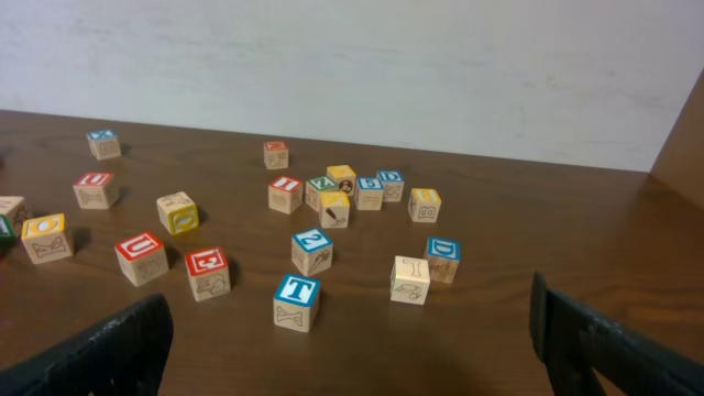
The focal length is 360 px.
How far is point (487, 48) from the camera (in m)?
0.54
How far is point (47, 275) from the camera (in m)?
0.31
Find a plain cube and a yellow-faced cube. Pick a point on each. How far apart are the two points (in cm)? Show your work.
Plain cube: pixel (409, 274), depth ≈ 31.1 cm
Yellow-faced cube: pixel (177, 207), depth ≈ 36.1 cm
Difference across the image ≈ 23.4 cm
Depth difference = 36.1 - 31.1 = 5.0 cm
Straight-line distance = sqrt(difference across the image^2 + depth difference^2) = sqrt(23.4^2 + 5.0^2) = 23.9 cm
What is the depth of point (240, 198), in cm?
44.2
